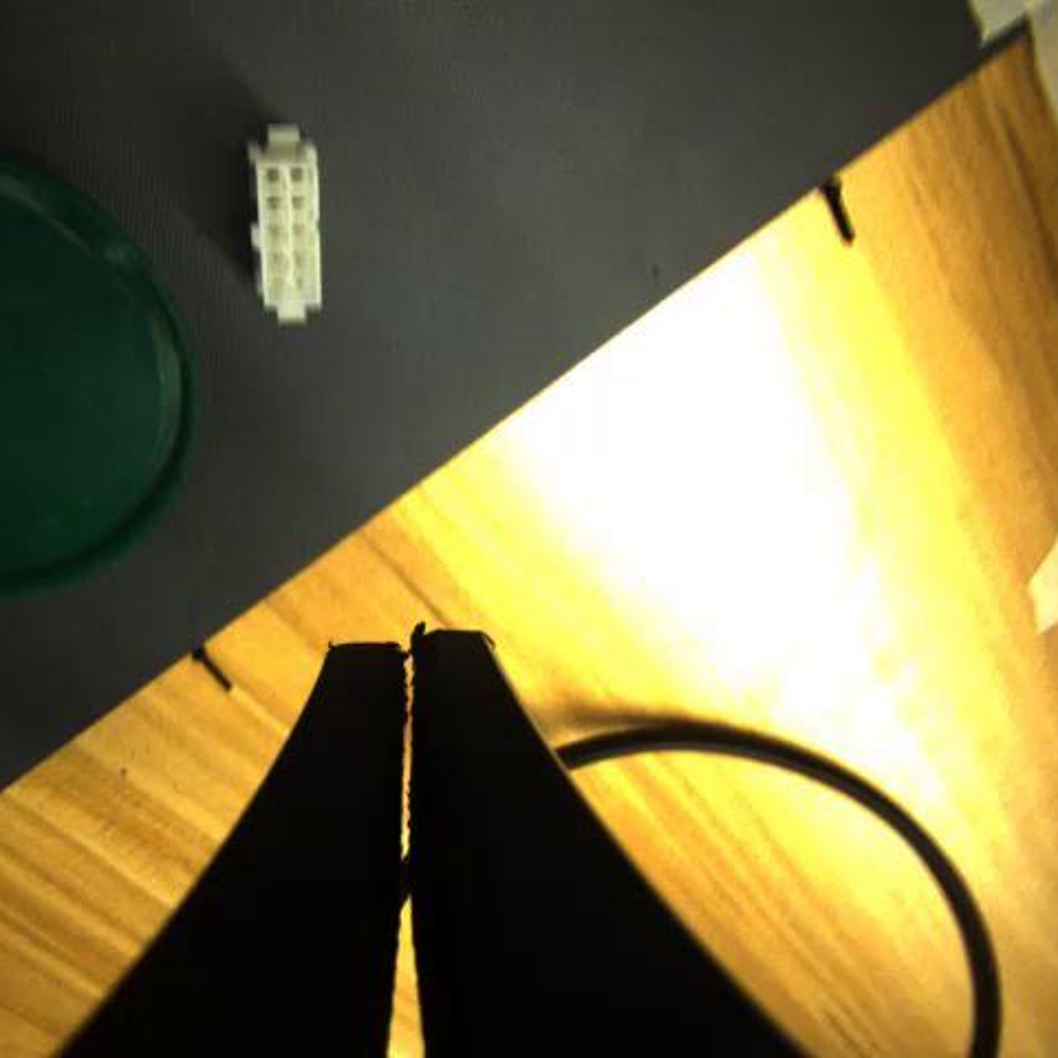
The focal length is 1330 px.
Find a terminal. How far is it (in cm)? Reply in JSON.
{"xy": [283, 219], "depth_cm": 20.8}
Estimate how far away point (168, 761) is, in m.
0.26
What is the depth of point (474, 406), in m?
0.23
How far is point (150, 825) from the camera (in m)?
0.27
